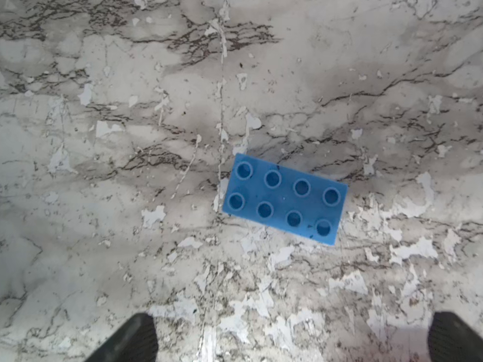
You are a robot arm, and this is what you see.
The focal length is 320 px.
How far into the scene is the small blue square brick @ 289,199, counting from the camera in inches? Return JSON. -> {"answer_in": 7}
